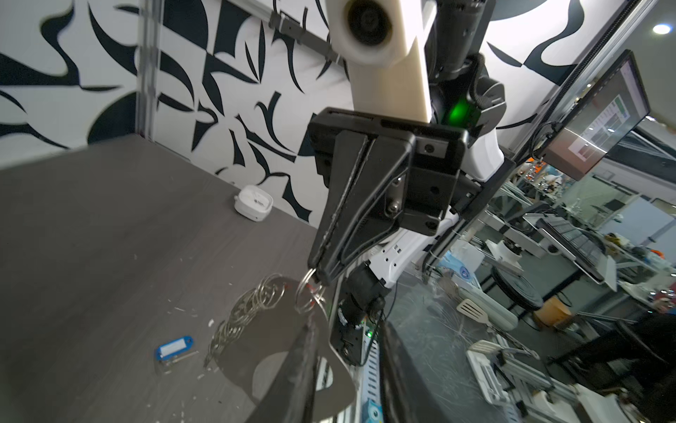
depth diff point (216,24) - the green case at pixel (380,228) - not visible
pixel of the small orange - not in this picture
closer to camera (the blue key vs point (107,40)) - the blue key
